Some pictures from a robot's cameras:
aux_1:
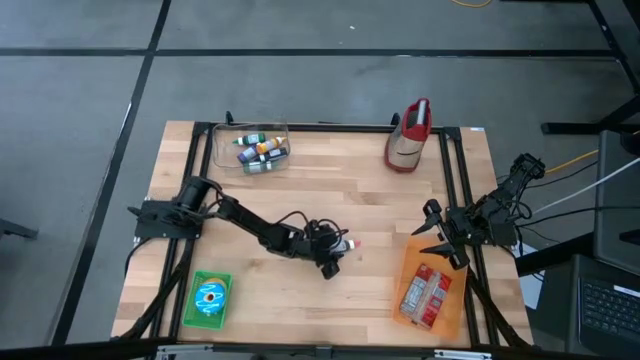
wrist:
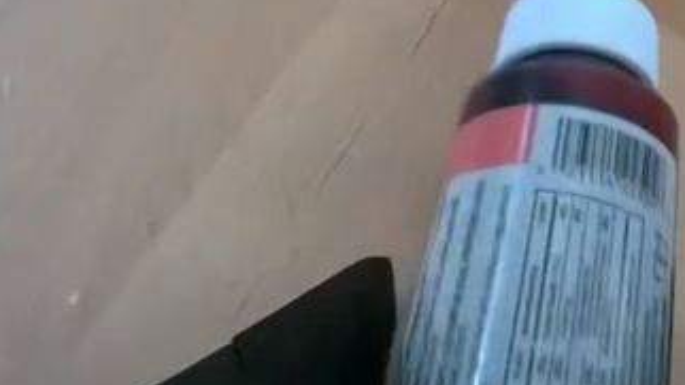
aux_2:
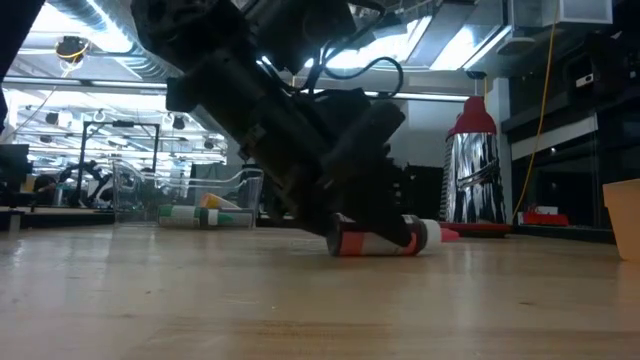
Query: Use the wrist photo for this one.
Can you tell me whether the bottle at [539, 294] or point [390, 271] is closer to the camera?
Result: bottle at [539, 294]
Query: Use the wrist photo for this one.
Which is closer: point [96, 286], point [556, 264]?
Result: point [556, 264]
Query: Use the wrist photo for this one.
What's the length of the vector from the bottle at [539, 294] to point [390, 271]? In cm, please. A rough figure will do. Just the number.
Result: 3
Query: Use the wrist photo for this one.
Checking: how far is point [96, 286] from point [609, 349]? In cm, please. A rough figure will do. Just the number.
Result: 7
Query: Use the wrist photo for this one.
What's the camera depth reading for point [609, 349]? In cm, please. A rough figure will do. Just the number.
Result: 7
